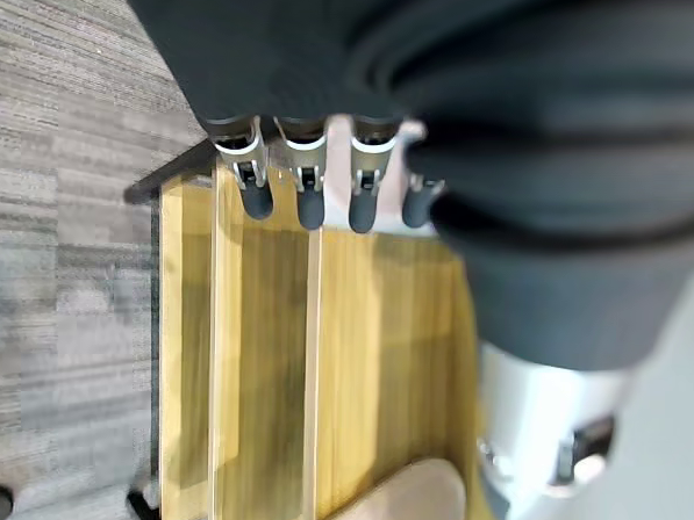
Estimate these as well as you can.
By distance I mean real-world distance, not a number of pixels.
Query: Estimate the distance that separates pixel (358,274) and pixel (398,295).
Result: Straight line: 6.0 cm.
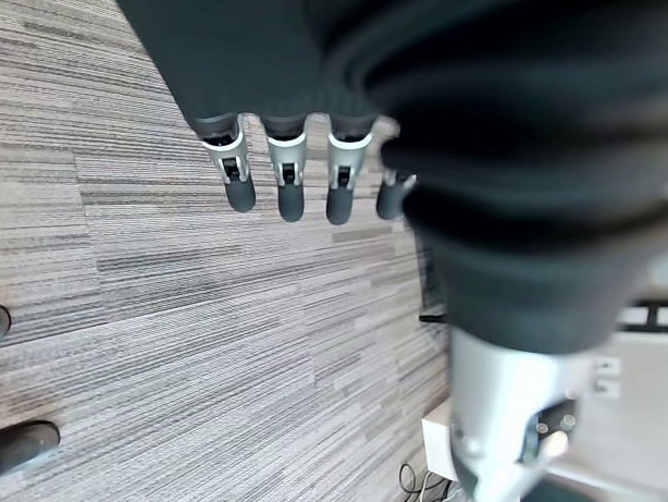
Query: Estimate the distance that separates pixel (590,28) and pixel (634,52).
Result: Straight line: 0.6 cm.
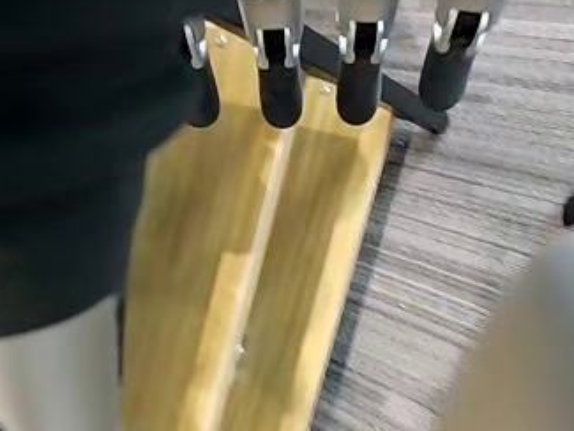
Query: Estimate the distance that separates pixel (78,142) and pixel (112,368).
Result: Straight line: 3.1 cm.
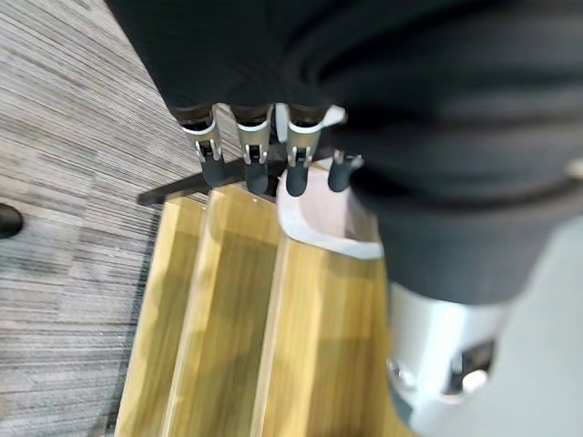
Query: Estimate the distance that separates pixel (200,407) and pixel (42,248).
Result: Straight line: 39.8 cm.
